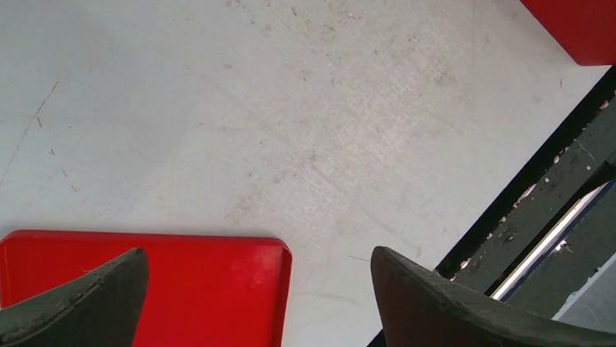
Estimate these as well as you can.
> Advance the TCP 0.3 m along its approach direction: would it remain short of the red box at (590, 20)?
No.
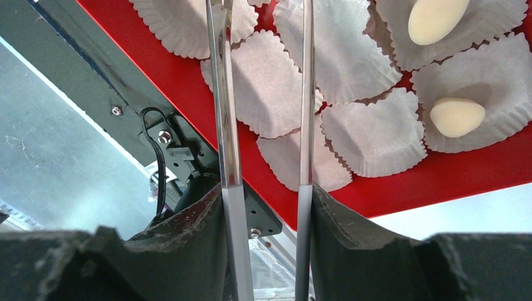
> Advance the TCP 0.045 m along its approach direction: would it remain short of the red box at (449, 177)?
No.
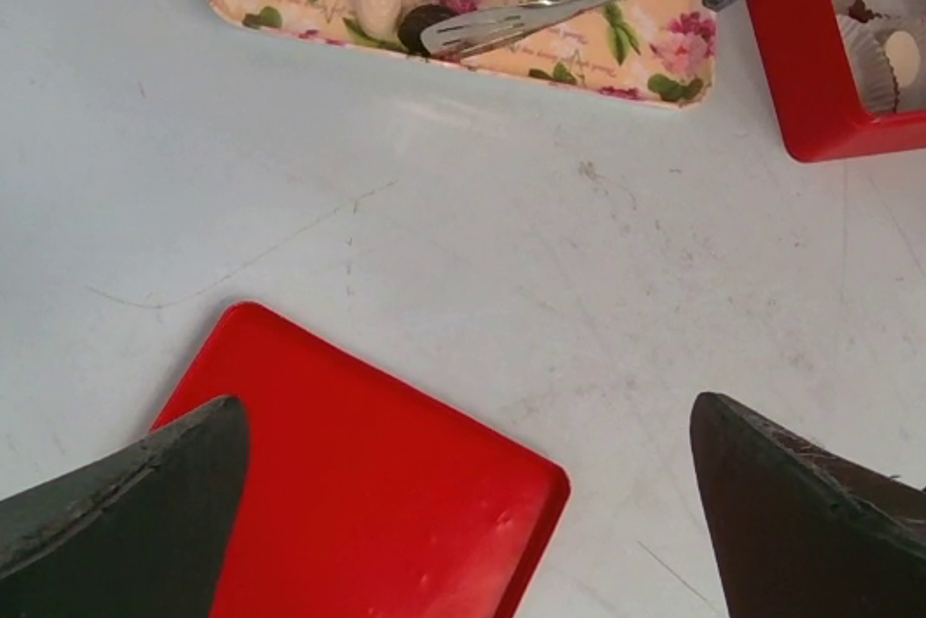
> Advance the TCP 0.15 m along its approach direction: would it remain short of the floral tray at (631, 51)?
Yes.
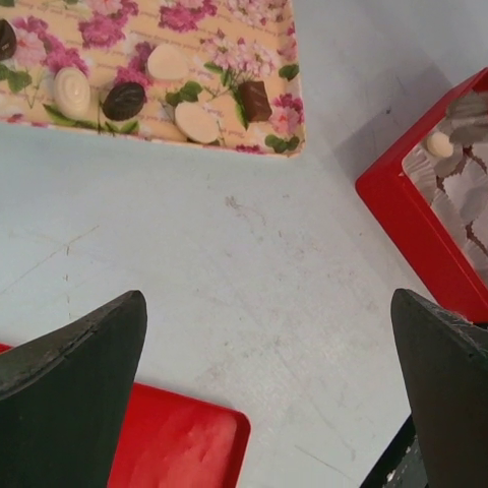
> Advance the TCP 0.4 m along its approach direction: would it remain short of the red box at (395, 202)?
No.
